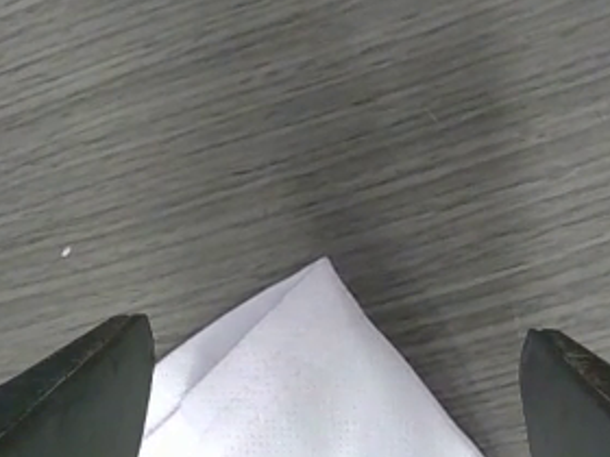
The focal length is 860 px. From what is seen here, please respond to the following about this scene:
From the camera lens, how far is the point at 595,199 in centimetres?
17.3

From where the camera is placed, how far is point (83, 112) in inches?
7.59

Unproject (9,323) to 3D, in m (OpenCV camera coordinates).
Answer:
(-0.070, 0.023, 0.207)

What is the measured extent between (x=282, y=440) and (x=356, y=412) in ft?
0.063

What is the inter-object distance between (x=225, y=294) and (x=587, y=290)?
3.12 inches

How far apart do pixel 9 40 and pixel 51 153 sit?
2.6cm

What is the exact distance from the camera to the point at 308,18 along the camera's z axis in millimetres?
179

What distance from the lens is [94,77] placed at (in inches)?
7.51

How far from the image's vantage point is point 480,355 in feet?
0.605

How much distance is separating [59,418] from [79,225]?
0.100 m

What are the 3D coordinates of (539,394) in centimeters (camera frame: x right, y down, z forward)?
(3.8, 2.7, 13.4)

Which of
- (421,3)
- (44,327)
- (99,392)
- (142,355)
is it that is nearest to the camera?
(99,392)

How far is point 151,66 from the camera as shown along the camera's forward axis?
18.8cm

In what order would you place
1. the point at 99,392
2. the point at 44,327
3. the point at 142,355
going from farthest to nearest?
1. the point at 44,327
2. the point at 142,355
3. the point at 99,392

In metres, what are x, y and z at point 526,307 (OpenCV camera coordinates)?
(0.047, 0.017, 0.180)

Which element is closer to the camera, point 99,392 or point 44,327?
point 99,392

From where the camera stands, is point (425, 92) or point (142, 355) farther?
point (425, 92)

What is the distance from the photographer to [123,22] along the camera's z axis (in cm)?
18.7

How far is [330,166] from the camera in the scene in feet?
0.602

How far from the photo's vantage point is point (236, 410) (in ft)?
0.652

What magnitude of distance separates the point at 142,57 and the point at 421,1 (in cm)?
6.1

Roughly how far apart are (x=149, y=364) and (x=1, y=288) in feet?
0.232

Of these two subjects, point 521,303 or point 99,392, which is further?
point 521,303
